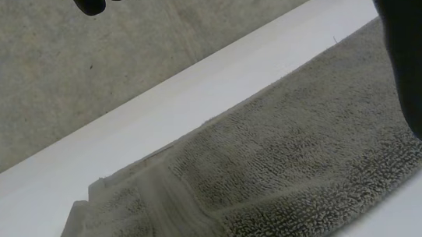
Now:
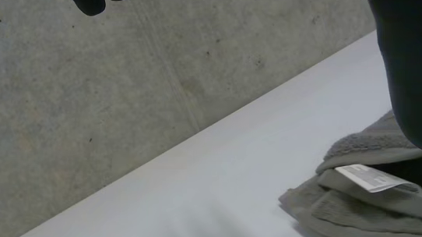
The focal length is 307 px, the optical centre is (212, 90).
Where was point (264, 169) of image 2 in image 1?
[268, 79]
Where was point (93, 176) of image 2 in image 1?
[95, 103]
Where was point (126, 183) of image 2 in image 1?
[129, 107]
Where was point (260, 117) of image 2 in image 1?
[258, 44]
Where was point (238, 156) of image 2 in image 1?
[240, 74]
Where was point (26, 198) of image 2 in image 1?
[31, 122]
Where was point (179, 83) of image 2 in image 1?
[177, 13]
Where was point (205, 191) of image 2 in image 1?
[212, 101]
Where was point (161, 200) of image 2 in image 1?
[169, 114]
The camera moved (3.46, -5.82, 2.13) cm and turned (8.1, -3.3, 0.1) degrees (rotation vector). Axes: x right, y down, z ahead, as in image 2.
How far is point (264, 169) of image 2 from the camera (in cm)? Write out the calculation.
Match in image 1: (268, 79)
Lens distortion: small
Corrected for the turn = (268, 79) rotated by (-8.1, 3.3, -0.1) degrees = (287, 123)
Parallax in y = 123 - 169 = -46 px
Pixels from centre = 123 - 90 = 33 px
Depth = (focal length * move down - pixels from centre * move ahead) / parallax = (307 * (-5.82) - 33 * 2.13) / (-46) = (-1786.74 - 70.29) / (-46) = -1857.03 / (-46) = 40.4 cm
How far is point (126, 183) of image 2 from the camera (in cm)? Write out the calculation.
Match in image 1: (129, 107)
Lens distortion: small
Corrected for the turn = (129, 107) rotated by (-8.1, 3.3, -0.1) degrees = (146, 151)
Parallax in y = 151 - 183 = -32 px
Pixels from centre = 151 - 90 = 61 px
Depth = (focal length * move down - pixels from centre * move ahead) / parallax = (307 * (-5.82) - 61 * 2.13) / (-32) = (-1786.74 - 129.93) / (-32) = -1916.67 / (-32) = 59.9 cm
